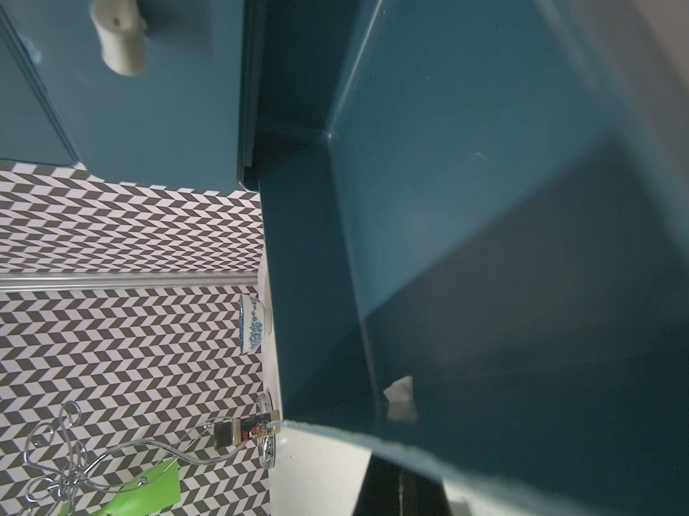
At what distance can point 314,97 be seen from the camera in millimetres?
177

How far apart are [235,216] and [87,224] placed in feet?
0.862

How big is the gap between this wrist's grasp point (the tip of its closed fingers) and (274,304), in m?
0.096

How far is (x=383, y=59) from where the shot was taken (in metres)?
0.140

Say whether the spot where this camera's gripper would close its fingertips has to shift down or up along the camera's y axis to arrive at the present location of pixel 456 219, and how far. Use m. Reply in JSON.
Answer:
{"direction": "up", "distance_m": 0.066}

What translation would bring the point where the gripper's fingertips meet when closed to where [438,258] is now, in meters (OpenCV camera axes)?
(0.020, -0.054, 0.015)

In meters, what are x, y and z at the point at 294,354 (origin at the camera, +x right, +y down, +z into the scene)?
(-0.026, 0.050, 0.161)

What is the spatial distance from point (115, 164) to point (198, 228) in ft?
1.811

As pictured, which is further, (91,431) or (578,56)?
(91,431)

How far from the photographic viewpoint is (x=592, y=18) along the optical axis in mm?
58

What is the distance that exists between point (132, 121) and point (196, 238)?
61.2 cm

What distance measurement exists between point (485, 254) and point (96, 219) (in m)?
0.730

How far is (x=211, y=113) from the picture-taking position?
0.140 meters

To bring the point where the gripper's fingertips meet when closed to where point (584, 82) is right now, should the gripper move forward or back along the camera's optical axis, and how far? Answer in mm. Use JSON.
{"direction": "back", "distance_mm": 32}

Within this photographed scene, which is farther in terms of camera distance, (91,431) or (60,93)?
(91,431)

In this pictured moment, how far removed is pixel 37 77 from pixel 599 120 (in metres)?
0.181

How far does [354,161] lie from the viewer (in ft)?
0.569

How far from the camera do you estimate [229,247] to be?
2.487 ft

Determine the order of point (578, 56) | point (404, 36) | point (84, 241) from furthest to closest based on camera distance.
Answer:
point (84, 241)
point (404, 36)
point (578, 56)

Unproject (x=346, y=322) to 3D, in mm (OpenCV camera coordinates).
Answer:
(3, 36, 171)

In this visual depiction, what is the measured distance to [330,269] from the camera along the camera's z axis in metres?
0.178

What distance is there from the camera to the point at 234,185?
180 millimetres

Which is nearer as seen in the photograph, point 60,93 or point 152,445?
point 60,93

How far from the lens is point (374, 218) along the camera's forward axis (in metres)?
0.154

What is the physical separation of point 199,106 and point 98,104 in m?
0.038

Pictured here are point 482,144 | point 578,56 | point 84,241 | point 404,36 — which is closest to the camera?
point 578,56

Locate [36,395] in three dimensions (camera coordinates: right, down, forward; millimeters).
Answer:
(-630, 267, 666)
